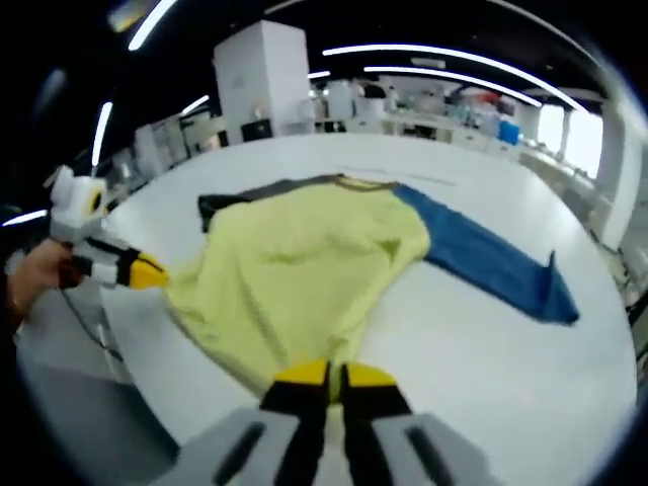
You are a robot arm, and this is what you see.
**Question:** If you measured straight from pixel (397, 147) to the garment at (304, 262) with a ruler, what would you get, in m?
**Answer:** Roughly 0.635m.

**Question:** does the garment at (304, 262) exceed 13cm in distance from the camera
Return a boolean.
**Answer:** true

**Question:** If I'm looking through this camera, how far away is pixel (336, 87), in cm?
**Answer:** It's about 182.8cm away.

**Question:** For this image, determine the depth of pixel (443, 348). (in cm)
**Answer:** The depth is 14.4cm.

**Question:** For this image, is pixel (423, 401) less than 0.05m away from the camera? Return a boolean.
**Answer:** false

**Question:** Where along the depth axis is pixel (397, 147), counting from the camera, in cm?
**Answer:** It's roughly 64.8cm from the lens.

